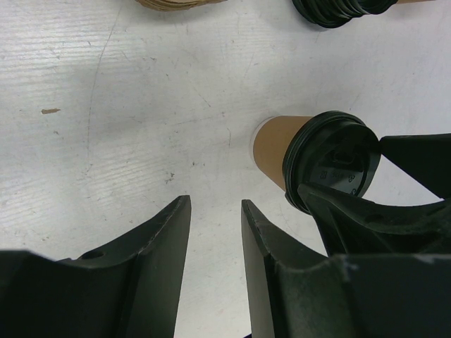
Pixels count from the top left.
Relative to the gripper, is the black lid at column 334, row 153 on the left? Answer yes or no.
no
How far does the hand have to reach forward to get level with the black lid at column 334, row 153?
0.066 m
